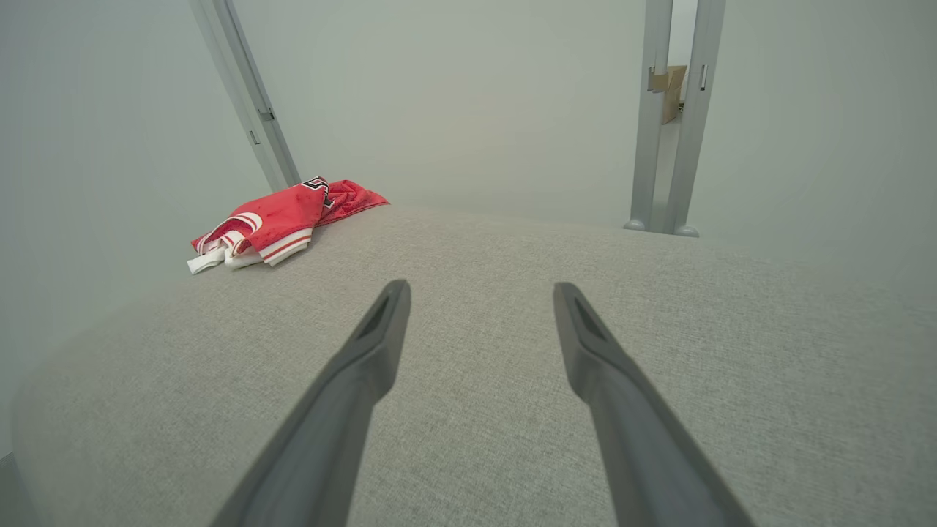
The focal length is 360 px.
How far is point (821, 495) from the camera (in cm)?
15.9
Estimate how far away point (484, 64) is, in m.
0.67
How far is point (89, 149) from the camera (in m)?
0.67
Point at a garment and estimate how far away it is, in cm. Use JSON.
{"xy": [265, 233], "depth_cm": 43.5}
